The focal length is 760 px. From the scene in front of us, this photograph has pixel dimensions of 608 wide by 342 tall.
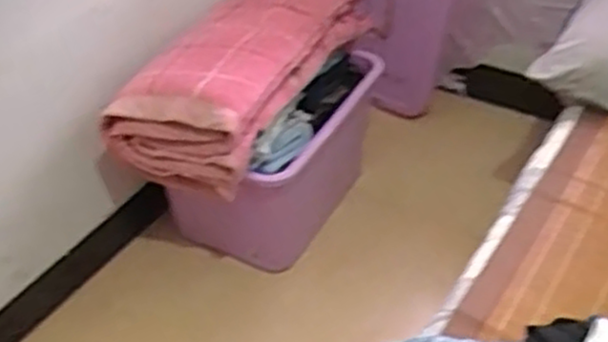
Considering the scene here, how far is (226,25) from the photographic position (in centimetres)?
156.0

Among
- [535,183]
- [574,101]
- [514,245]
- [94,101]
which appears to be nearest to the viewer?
[514,245]

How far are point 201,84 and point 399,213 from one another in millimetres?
703

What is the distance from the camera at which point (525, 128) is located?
82.02 inches

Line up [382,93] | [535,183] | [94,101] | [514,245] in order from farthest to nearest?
1. [382,93]
2. [94,101]
3. [535,183]
4. [514,245]

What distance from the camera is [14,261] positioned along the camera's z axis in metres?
1.498

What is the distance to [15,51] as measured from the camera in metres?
1.383

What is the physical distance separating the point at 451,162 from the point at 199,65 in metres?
0.855

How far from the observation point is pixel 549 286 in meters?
1.101

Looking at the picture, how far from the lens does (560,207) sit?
123.4cm

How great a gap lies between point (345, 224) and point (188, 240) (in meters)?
0.395

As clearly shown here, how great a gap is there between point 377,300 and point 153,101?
0.638 m

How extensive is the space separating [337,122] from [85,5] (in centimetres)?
56.7

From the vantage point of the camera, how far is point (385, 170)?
78.40 inches

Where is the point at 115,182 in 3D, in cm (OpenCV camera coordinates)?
(-40.8, 2.6, 163.0)

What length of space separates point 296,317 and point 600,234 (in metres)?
0.677

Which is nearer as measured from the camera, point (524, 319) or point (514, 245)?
point (524, 319)

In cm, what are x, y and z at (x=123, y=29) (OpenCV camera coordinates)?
(-37.0, -29.1, 154.0)

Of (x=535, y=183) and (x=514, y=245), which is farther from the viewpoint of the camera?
(x=535, y=183)

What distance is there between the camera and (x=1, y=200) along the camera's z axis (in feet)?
4.677

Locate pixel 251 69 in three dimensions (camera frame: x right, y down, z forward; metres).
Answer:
(-0.098, -0.188, 1.402)

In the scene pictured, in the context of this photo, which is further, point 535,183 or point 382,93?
point 382,93

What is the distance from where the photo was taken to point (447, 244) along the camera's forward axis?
1.760 m
